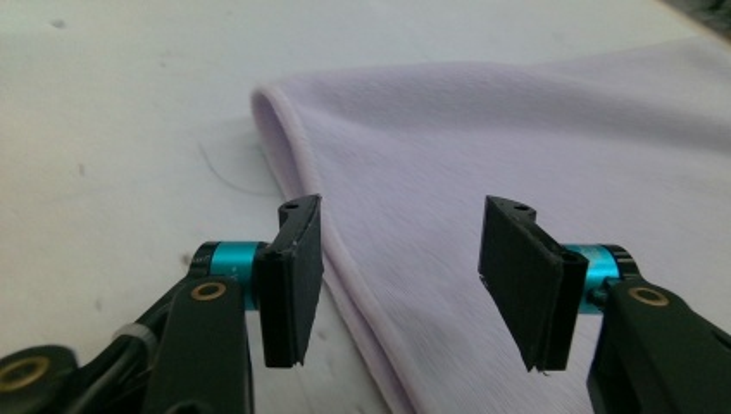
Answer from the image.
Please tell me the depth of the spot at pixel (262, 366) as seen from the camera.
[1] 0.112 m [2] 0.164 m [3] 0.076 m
1
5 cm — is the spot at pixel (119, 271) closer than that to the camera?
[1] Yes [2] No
2
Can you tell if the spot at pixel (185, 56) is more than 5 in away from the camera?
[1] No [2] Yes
2
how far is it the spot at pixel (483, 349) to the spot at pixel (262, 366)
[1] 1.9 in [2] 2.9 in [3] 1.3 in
2
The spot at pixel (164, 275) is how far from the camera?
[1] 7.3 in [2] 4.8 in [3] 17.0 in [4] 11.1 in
2
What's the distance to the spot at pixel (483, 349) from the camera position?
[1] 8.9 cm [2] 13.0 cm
2
